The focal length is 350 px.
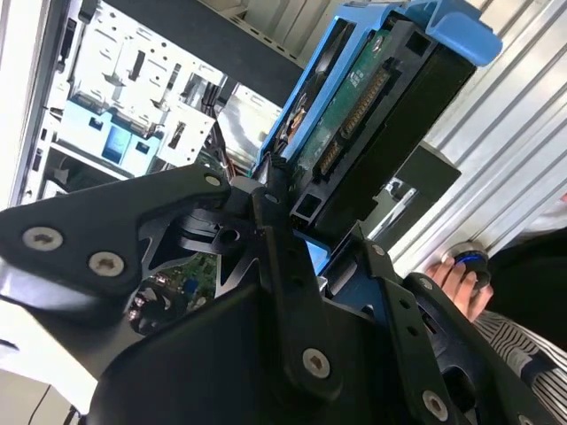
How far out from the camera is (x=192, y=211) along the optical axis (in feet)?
0.331

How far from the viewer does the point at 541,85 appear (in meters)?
0.445

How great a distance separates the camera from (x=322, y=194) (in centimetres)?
12.2

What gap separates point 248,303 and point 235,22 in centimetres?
25.5

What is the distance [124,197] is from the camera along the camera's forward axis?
0.278 feet

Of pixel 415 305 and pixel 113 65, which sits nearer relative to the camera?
pixel 415 305

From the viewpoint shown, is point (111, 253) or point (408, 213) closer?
point (111, 253)

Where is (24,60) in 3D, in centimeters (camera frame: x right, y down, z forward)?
(-19.9, -11.7, 26.9)

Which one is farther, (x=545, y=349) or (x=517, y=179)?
(x=545, y=349)

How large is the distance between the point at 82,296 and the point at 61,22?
0.288 metres

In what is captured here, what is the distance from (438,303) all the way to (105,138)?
11.89 inches

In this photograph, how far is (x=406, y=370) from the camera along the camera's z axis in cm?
7.3

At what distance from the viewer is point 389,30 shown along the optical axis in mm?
108

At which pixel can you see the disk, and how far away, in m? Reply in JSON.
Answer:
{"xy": [372, 115], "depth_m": 0.109}

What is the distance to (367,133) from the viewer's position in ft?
0.366

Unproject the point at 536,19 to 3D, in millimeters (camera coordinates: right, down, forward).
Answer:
(298, -225, 407)

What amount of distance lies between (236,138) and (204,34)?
0.222 meters

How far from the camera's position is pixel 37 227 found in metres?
0.066
